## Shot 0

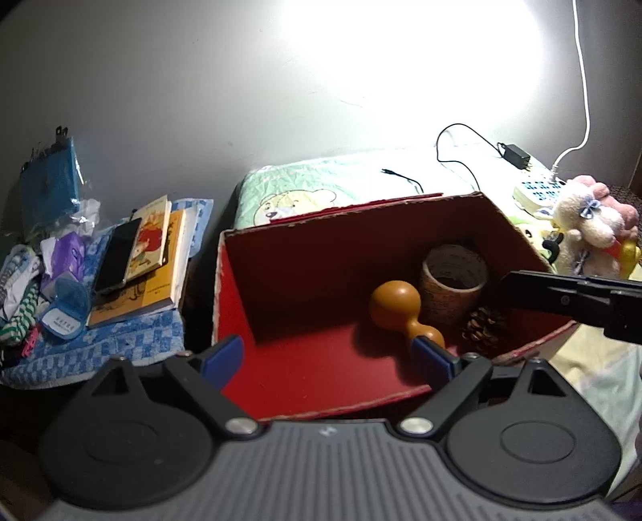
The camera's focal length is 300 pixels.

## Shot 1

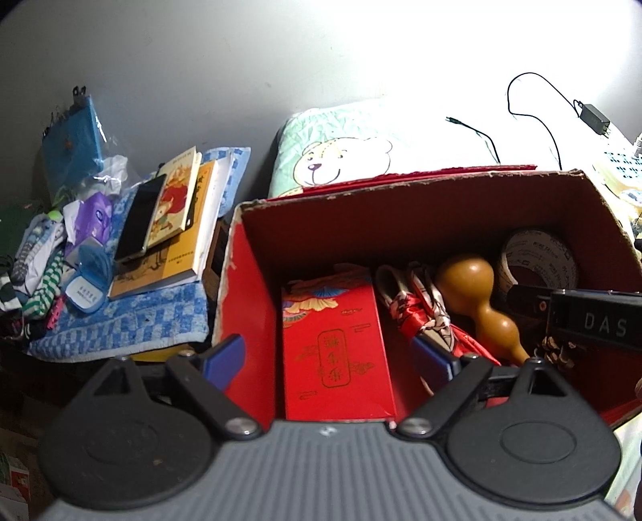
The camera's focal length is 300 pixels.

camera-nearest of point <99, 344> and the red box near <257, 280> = the red box near <257, 280>
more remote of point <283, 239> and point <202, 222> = point <202, 222>
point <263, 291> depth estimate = 246 mm
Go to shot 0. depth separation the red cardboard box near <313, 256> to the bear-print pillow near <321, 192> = 252 mm
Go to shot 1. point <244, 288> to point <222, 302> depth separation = 38 mm
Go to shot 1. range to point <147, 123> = 534 mm
